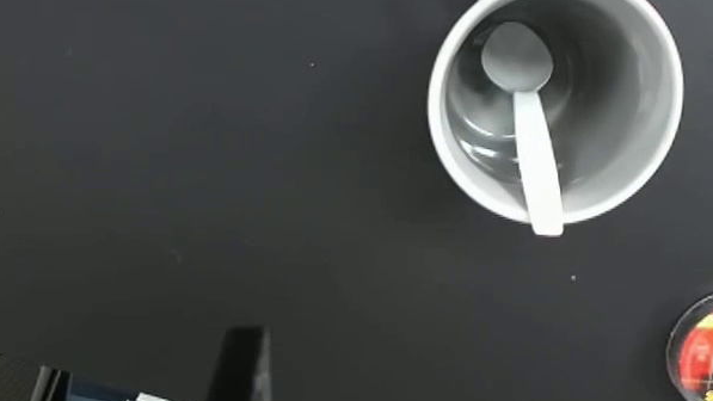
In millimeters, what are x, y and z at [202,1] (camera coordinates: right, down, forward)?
(-74, -95, 426)

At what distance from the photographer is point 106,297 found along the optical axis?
1.510 ft

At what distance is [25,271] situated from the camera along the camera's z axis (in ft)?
1.506

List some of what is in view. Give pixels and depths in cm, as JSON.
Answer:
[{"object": "mug", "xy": [656, 102], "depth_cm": 31.5}, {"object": "spoon", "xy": [540, 165], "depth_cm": 32.3}]

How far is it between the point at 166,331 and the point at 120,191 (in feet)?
0.257

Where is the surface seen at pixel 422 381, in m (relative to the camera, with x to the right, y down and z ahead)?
(0.035, 0.097, 0.462)

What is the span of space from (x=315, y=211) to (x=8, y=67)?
167 mm

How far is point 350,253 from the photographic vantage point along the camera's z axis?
0.449 meters

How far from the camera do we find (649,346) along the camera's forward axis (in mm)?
452

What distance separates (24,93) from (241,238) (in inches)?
5.09

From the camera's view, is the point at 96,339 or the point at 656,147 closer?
the point at 656,147

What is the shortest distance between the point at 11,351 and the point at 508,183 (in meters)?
0.291

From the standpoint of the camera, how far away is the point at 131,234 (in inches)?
17.79

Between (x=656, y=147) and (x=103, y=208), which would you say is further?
(x=103, y=208)

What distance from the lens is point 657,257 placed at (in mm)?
442

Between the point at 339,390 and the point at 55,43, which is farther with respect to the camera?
the point at 339,390

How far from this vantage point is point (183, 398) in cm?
47.1

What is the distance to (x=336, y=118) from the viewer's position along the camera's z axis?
1.426ft
